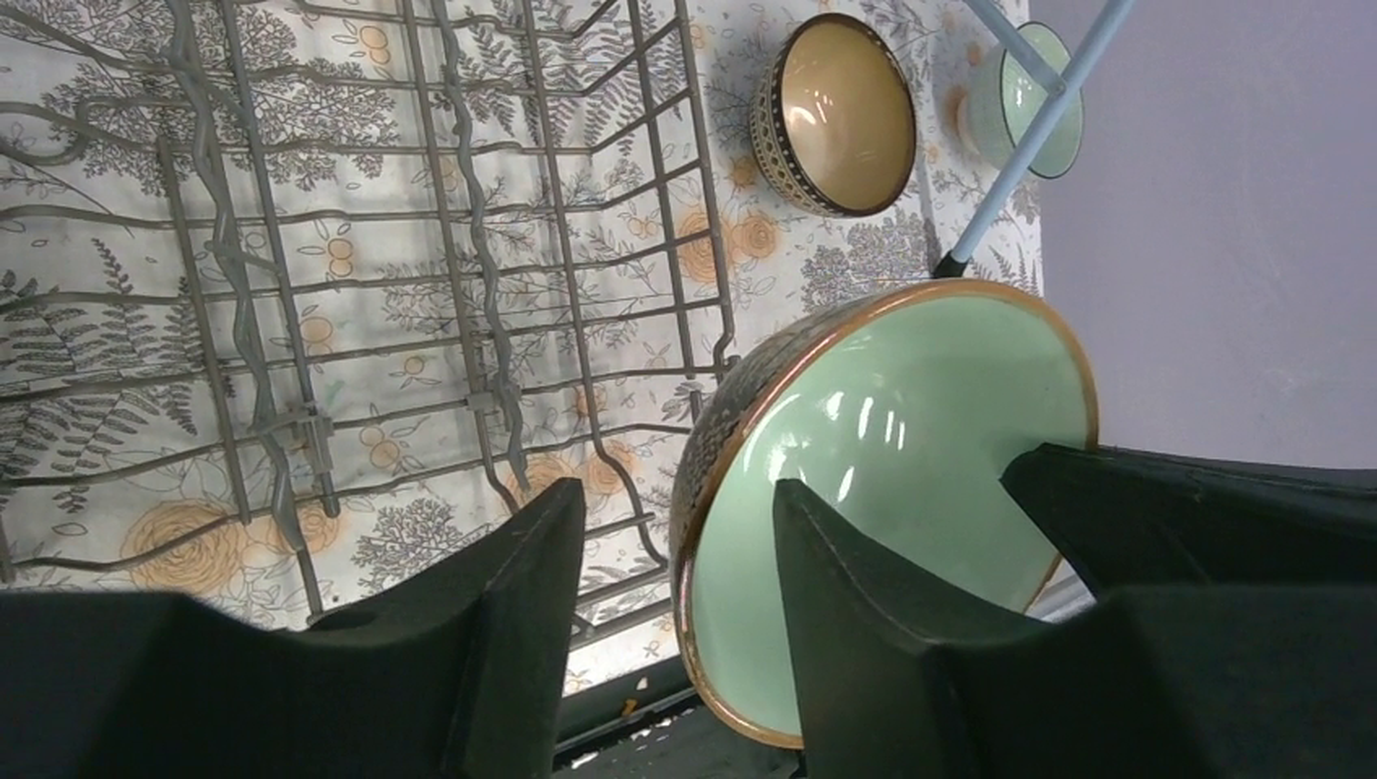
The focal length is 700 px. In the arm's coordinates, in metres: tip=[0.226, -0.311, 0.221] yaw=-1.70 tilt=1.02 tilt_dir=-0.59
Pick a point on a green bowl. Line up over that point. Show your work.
Green bowl: at (887, 401)
Spot straight below the gripper: (681, 485)
Gap right in the picture ~ 0.066 m
Gap up in the picture ~ 0.018 m
Picture right, in the arm's axes = (cos(yaw), sin(yaw)) = (cos(-1.70), sin(-1.70)) = (-0.129, -0.992)
Picture up, in the arm's axes = (-sin(yaw), cos(yaw)) = (0.992, -0.129)
Move = gap right * picture right + gap up * picture up = 0.066 * (-0.129, -0.992) + 0.018 * (0.992, -0.129) = (0.009, -0.068) m
Goal = tip + move = (0.226, -0.311) + (0.009, -0.068) = (0.235, -0.379) m
Length of the move = sqrt(0.009**2 + (-0.068)**2) = 0.069 m
Lined up already (within 0.02 m)? 0.069 >= 0.02, so no
